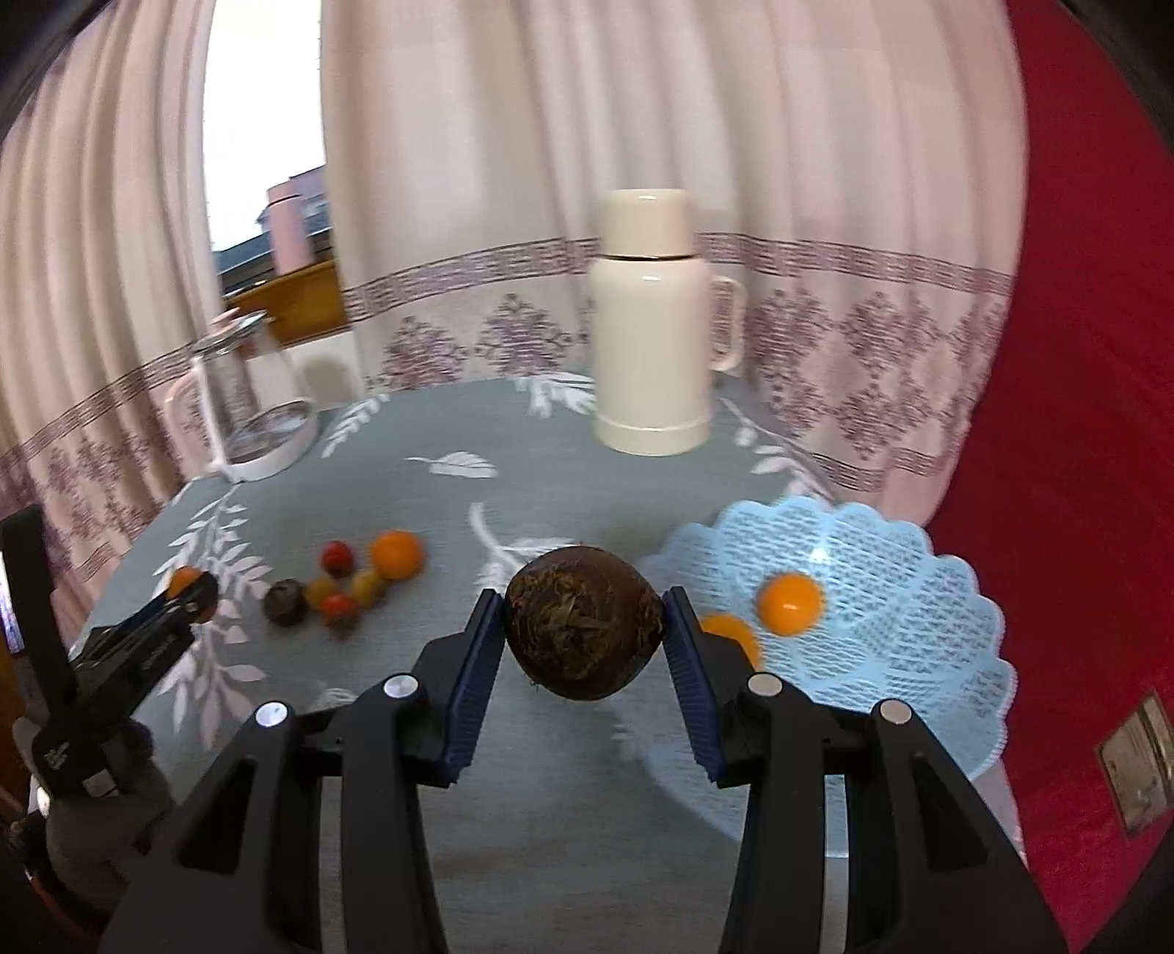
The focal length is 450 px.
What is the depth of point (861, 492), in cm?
75.8
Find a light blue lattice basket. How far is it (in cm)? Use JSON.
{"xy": [907, 627], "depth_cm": 21.2}
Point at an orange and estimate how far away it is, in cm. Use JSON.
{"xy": [789, 601], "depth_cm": 23.2}
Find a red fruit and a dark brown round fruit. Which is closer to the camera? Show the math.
Red fruit: at (336, 561), depth: about 31.2 cm
Dark brown round fruit: at (585, 627), depth: about 10.1 cm
Compare the depths: 10.1 < 31.2
Closer: dark brown round fruit
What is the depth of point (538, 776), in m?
0.192
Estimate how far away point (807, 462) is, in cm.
38.9
